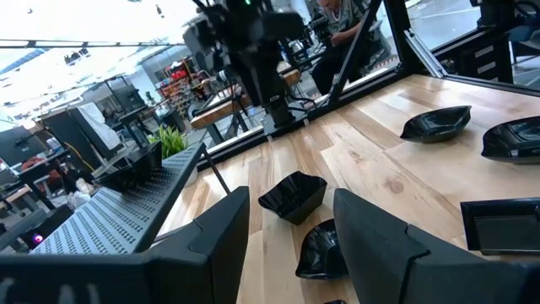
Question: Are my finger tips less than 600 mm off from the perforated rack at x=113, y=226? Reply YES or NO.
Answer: YES.

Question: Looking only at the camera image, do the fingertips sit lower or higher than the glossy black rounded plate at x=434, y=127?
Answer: Lower.

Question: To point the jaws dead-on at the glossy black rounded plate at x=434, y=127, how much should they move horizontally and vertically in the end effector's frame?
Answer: Right by 237 mm / down by 47 mm.

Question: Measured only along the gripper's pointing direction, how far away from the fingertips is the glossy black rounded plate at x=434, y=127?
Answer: 310 mm.

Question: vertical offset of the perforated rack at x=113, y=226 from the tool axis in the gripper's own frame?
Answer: Down by 137 mm.

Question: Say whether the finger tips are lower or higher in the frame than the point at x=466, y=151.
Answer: Lower.

